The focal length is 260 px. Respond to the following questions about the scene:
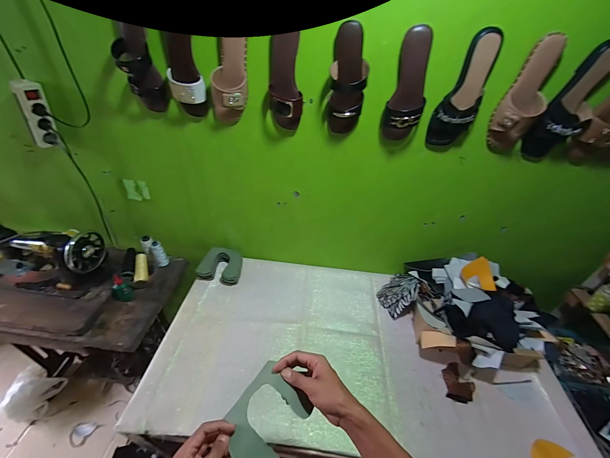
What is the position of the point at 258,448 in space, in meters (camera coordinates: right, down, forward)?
(-0.071, 0.331, 0.395)

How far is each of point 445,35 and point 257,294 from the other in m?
0.910

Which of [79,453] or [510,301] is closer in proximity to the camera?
[510,301]

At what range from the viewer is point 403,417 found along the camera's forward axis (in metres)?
0.694

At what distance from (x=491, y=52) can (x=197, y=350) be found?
108.4 centimetres

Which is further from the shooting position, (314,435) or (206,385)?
(206,385)

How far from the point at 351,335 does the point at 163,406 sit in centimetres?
57.7

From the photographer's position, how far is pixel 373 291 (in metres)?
1.032

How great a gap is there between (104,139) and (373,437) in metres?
1.057

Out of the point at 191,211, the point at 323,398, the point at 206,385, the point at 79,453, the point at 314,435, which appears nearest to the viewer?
the point at 323,398

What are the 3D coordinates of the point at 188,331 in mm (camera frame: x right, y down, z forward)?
(-378, 330, 846)

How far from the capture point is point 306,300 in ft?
3.202

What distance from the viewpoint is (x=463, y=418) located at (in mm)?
695

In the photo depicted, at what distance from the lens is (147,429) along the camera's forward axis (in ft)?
2.144

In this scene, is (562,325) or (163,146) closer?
(163,146)

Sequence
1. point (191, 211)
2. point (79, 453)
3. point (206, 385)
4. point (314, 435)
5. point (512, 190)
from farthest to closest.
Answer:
point (79, 453), point (191, 211), point (512, 190), point (206, 385), point (314, 435)

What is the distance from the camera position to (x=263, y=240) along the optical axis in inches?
41.45

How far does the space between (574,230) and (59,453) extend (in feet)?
7.475

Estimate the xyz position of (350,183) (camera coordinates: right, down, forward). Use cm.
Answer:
(15.2, -15.2, 88.2)

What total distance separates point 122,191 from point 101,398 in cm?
114.3

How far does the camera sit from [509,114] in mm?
609

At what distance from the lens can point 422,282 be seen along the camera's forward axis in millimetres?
905

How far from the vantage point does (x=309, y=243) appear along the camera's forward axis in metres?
1.057
